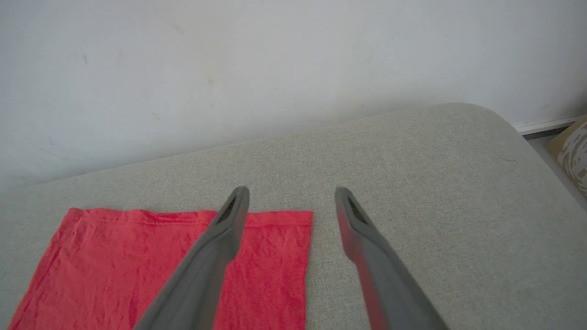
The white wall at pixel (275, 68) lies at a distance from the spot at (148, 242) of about 306 mm.
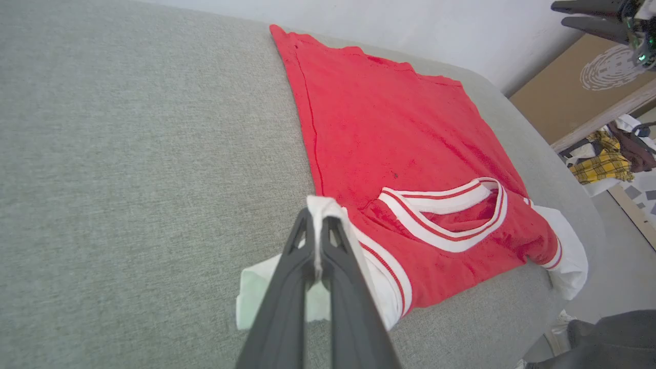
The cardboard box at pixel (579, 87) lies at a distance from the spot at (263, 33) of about 1000 mm.
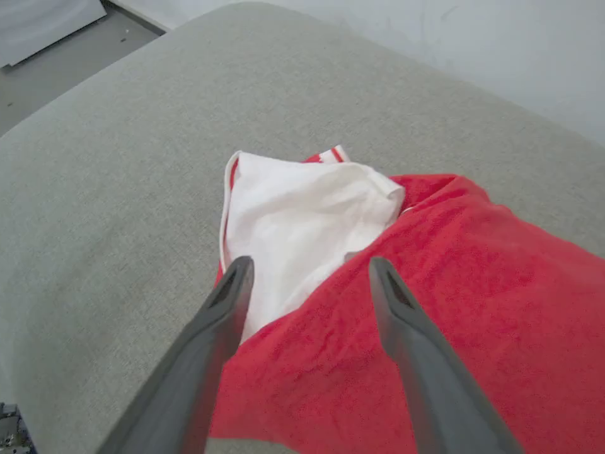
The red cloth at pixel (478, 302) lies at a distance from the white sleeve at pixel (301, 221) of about 116 mm.
